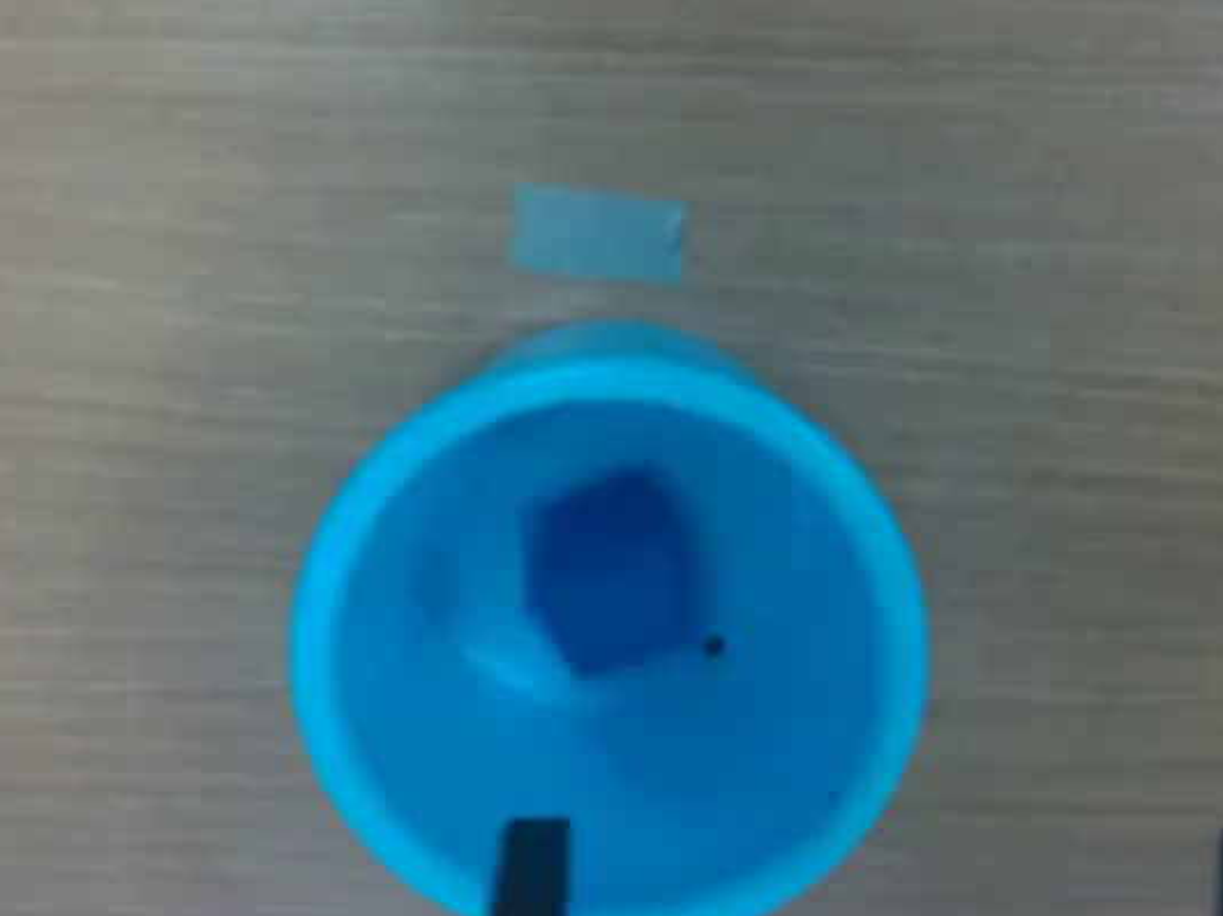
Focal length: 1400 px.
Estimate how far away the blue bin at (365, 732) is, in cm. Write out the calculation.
Actual span ≈ 9.8 cm
Edge pixels: (389, 433), (827, 871)
Span in pixels = sqrt((827 - 389)^2 + (871 - 433)^2) = 619 px
Distance = focal length * actual span / span in pixels = 1400 * 9.8 / 619 = 22.2 cm
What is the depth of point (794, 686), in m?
0.262
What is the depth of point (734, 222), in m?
0.275
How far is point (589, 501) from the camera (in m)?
0.282
